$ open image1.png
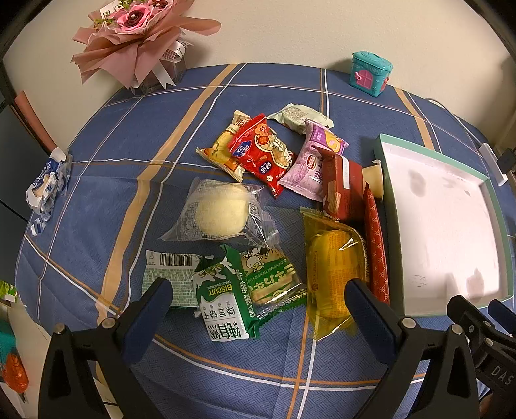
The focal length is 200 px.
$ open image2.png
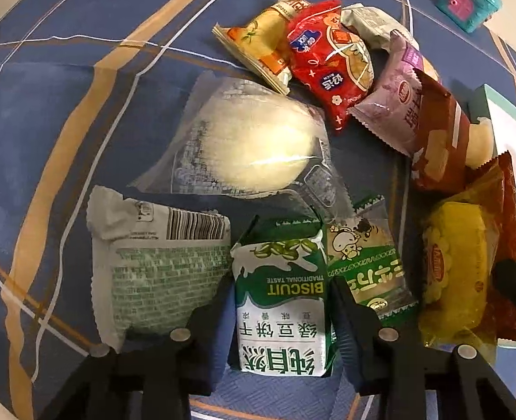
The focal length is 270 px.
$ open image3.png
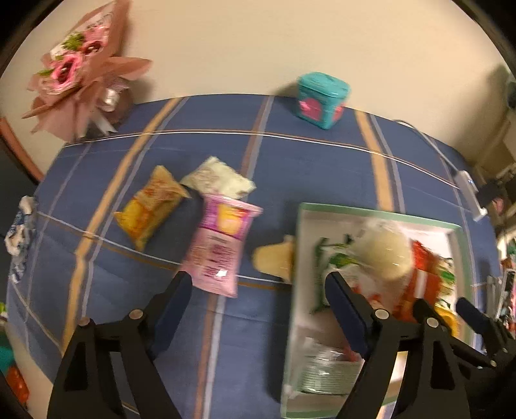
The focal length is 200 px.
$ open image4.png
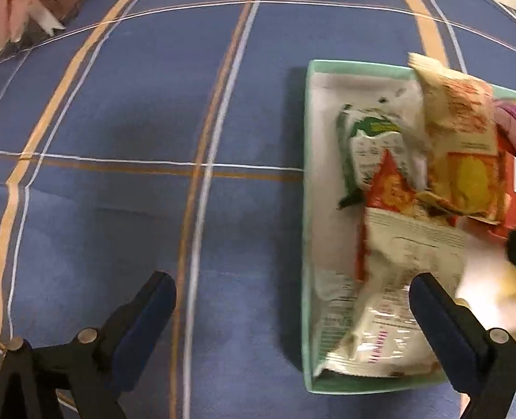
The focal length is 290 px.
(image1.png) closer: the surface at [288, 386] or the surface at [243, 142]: the surface at [288, 386]
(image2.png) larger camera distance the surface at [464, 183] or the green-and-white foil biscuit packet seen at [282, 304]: the surface at [464, 183]
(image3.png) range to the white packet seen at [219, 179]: 247mm
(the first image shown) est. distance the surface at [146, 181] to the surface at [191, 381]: 250mm
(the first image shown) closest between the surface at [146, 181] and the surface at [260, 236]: the surface at [260, 236]
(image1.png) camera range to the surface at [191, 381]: 132mm
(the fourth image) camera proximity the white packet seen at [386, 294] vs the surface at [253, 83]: the white packet seen at [386, 294]
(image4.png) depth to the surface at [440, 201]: 134mm
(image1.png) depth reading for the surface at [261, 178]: 220mm
